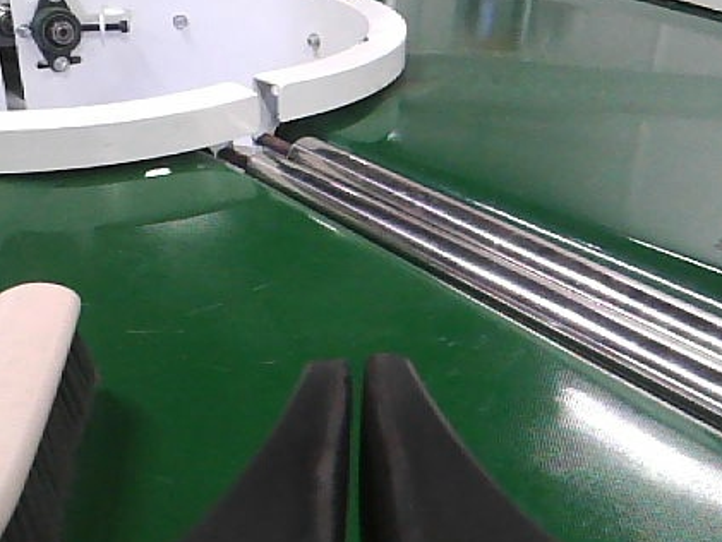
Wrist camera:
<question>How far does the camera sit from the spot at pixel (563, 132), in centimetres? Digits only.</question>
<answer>70.9</answer>
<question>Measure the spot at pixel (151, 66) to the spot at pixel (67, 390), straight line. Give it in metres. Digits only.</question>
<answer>0.865</answer>
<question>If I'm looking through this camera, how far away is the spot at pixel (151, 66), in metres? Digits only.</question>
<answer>1.112</answer>
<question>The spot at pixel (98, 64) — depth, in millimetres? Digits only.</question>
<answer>1093</answer>
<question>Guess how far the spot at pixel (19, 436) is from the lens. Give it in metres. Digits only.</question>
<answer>0.276</answer>
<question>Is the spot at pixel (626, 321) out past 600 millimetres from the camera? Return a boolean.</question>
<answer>false</answer>
